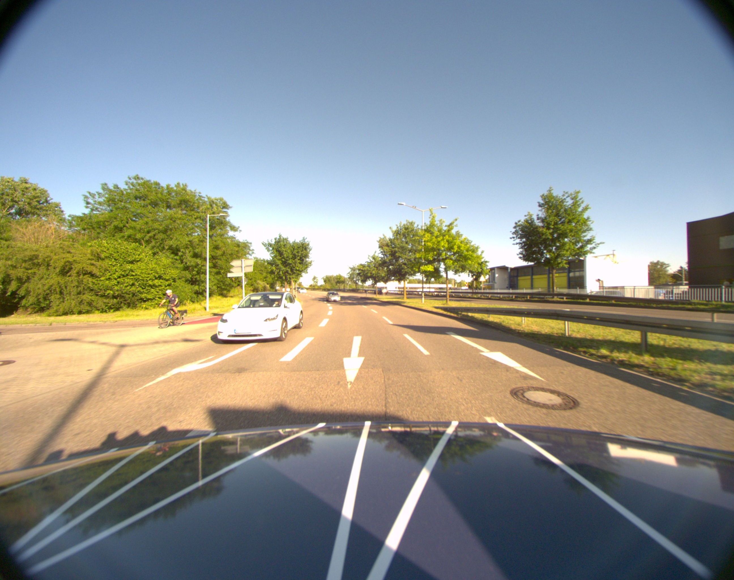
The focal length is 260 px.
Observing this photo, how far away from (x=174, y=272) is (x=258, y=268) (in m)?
38.8

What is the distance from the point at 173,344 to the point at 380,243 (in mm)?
23729

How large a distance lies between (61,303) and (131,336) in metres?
13.6

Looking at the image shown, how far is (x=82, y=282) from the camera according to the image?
1817cm

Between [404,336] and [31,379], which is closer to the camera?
[31,379]

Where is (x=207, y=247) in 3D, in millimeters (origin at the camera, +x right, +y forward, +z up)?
(-17182, 27553, 4878)

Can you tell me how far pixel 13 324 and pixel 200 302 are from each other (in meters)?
13.9

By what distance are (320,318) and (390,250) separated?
14.5 metres

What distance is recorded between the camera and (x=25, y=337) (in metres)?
10.3

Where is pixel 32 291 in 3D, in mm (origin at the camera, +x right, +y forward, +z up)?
(-22372, 17195, 75)

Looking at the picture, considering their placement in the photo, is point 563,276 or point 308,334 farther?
point 563,276

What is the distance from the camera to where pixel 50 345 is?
8.56 metres

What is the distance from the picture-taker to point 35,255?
1664 cm

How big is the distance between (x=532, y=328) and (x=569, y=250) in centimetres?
1799

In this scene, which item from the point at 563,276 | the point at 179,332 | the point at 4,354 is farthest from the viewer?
the point at 563,276

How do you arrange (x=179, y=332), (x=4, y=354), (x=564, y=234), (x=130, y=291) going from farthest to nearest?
(x=564, y=234), (x=130, y=291), (x=179, y=332), (x=4, y=354)

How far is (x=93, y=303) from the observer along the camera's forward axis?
18524 mm

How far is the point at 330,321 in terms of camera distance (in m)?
14.5

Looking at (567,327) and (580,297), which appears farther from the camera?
(580,297)

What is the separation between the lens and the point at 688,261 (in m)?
22.1

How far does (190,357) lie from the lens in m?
6.94

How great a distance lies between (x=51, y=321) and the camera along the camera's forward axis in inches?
604

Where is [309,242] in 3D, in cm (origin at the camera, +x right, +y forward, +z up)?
(-687, 3021, 591)
